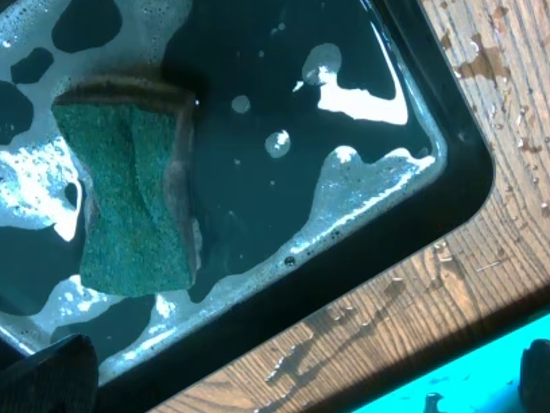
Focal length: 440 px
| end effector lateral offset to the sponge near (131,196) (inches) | 2.9 to the left |
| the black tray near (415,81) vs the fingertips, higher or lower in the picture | higher |
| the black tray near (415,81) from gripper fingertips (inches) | 5.9 |
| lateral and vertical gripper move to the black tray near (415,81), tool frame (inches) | 2.0 to the right; 1.3 up |
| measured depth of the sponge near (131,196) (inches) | 7.3 |
